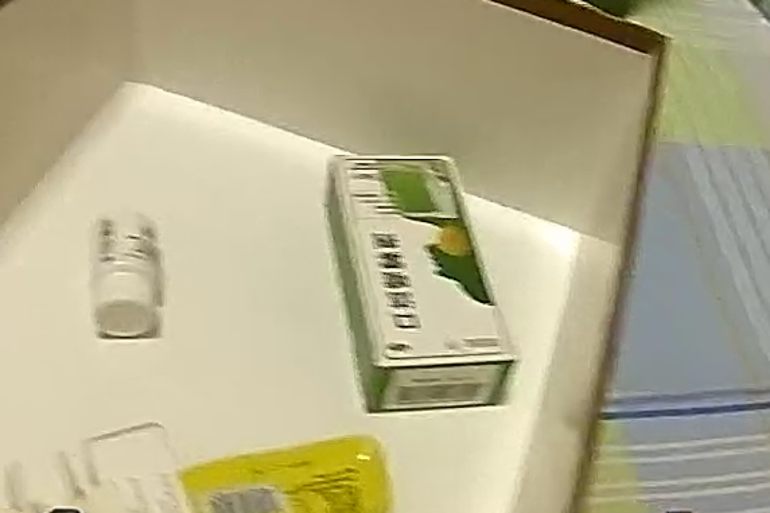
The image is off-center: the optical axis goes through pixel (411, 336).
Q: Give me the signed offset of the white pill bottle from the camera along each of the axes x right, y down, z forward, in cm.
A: (-9.6, -0.3, 38.5)
